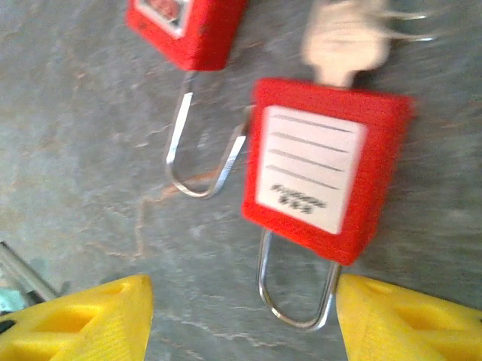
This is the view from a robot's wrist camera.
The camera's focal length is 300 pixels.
Sweeping upward from the bottom border of the picture, would the key at (346, 42) be reached after the labelled red padlock at (324, 165)? yes
To get the labelled red padlock at (324, 165) more centred, should the arm rotate the camera a bit left? no
